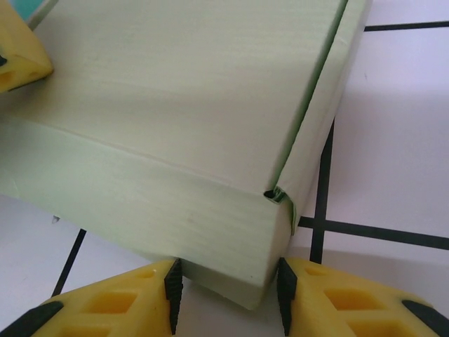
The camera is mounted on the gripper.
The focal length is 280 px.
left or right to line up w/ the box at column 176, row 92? left
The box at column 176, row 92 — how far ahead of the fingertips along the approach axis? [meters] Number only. 0.034
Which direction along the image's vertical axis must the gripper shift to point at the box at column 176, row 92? up
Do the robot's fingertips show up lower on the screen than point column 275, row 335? no
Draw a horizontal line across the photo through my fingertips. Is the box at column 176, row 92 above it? yes
